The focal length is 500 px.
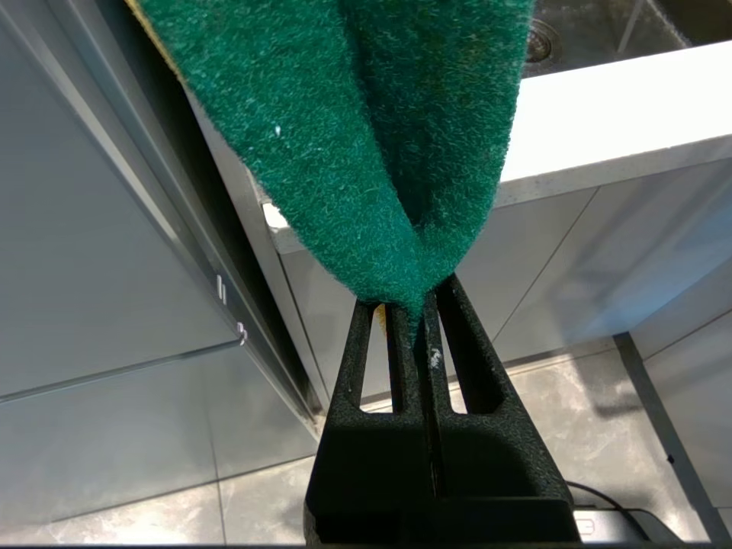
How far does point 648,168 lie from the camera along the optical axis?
1.455 feet

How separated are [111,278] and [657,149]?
43.4 centimetres

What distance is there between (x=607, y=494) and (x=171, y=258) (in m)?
1.083

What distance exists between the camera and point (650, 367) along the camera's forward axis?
1075 mm

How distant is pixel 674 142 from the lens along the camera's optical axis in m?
0.422

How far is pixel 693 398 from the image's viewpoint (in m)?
0.964

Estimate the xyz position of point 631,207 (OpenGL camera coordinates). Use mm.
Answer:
(290, 73, -541)

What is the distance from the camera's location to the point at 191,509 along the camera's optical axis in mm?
1032

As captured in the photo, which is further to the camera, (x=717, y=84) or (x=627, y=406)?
(x=627, y=406)

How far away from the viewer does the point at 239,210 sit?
1.214ft

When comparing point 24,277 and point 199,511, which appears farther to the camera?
point 199,511

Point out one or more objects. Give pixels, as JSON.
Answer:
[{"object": "green sponge", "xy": [352, 136]}]

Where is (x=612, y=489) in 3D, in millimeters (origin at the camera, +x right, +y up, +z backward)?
(525, -457, -1045)

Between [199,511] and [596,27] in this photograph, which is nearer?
[596,27]

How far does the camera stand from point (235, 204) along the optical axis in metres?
0.365

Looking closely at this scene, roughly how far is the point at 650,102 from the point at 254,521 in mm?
1004

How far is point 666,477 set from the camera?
1053 mm

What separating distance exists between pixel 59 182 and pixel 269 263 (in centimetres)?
22.8
